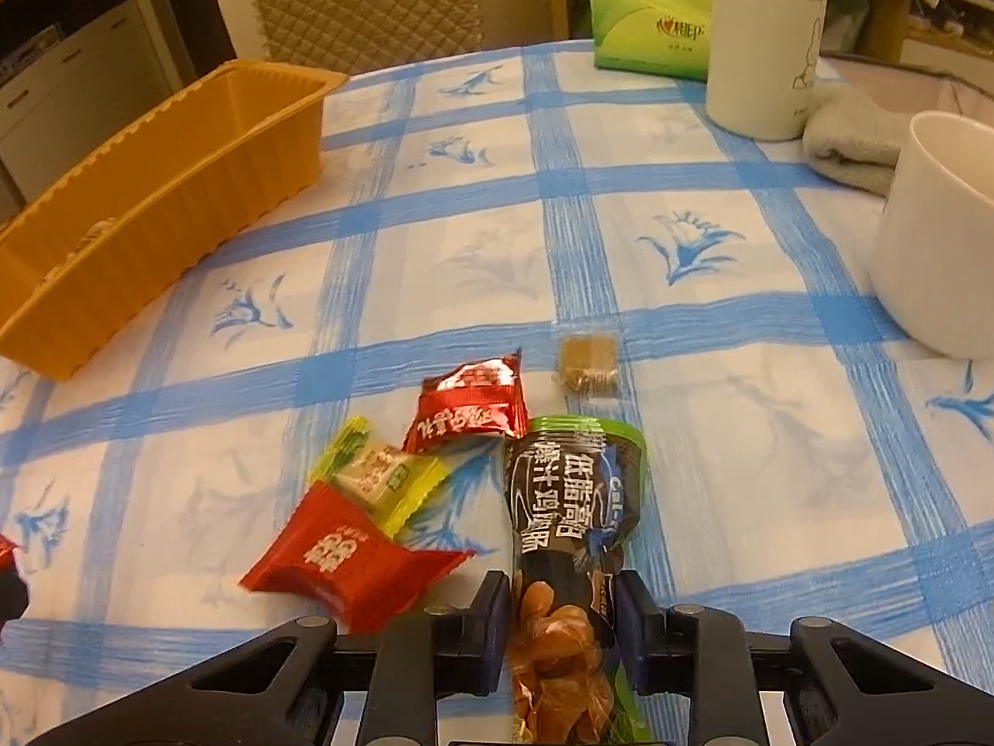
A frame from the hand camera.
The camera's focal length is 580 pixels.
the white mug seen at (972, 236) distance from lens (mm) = 159
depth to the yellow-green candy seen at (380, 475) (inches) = 7.4
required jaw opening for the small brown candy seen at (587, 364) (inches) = 0.9
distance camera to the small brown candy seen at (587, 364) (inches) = 8.1
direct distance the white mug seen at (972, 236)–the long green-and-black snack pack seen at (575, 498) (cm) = 16.9
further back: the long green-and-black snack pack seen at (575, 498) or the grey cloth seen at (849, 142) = grey cloth
